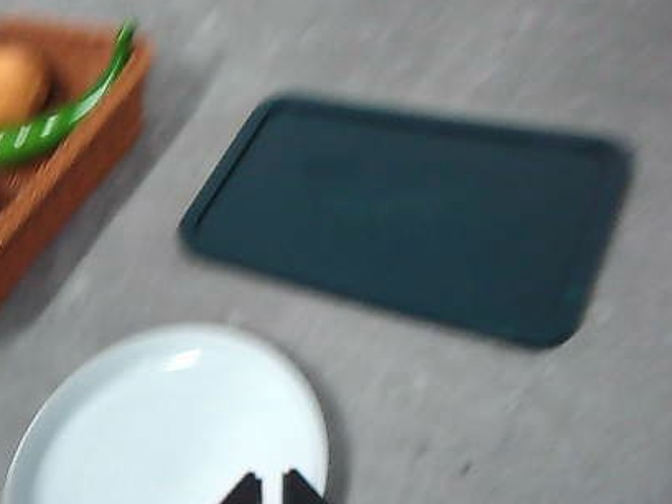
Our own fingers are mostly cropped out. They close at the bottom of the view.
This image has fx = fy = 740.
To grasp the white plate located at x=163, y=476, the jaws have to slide left.
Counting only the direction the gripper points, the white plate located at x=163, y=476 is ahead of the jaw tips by 25.6 centimeters.
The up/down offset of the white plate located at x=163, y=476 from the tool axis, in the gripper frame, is 16.5 centimeters down.
